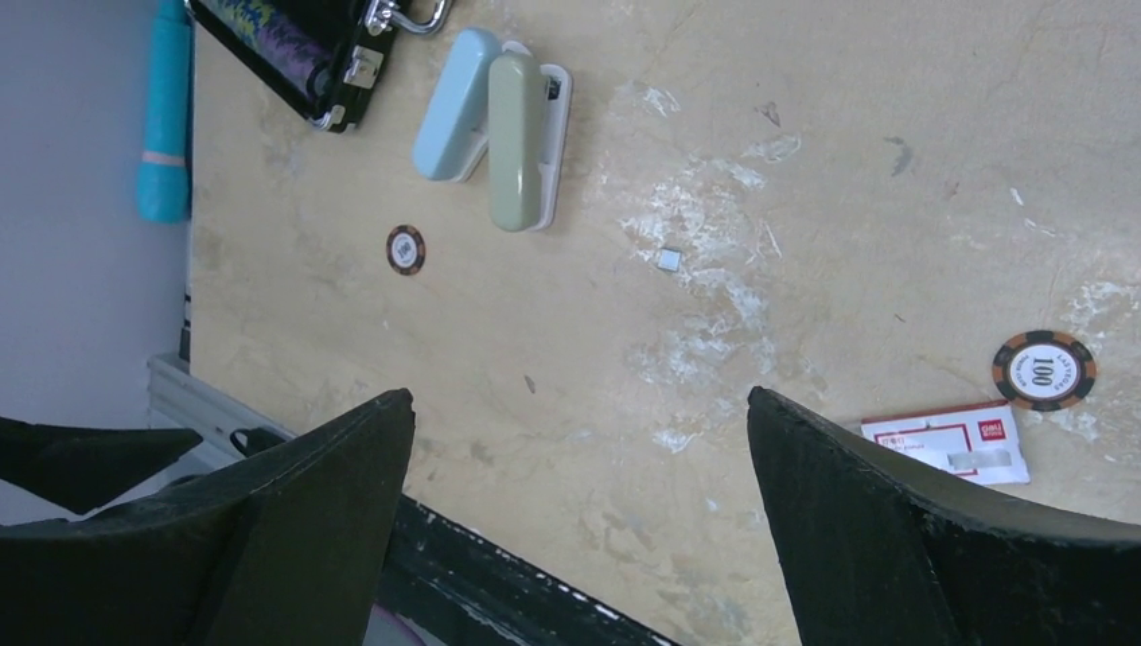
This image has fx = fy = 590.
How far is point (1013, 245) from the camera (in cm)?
27.9
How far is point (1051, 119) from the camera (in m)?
0.266
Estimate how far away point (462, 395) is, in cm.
45.9
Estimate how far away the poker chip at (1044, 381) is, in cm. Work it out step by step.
Physical size ≈ 3.9 cm
Endpoints: (1044, 330), (1044, 411)
Size in pixels = 411 - 330 = 81 px
Distance from the camera = focal length × physical size / size in pixels = 590 × 3.9 / 81 = 28.4 cm
